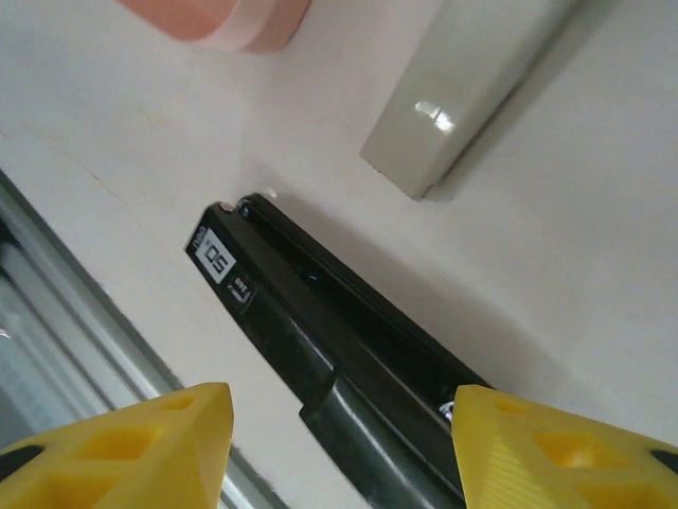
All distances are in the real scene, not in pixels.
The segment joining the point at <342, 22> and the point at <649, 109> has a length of 10.7 centimetres.
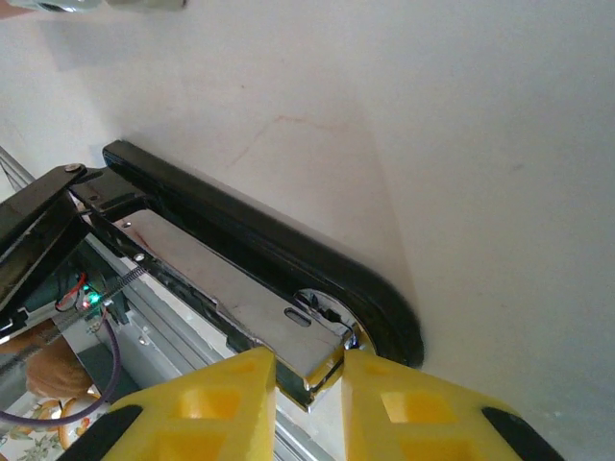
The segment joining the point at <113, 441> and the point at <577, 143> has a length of 7.6 centimetres.
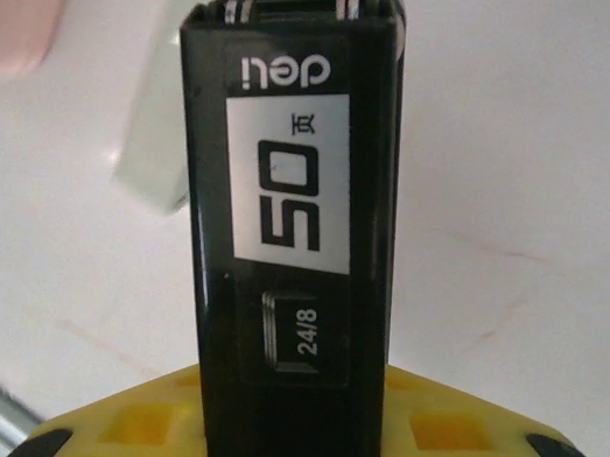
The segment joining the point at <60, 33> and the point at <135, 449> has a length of 17.7 centimetres.
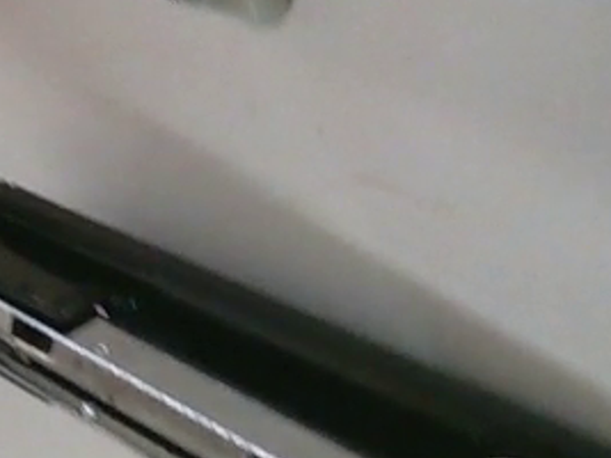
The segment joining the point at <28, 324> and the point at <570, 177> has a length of 10.1 centimetres.
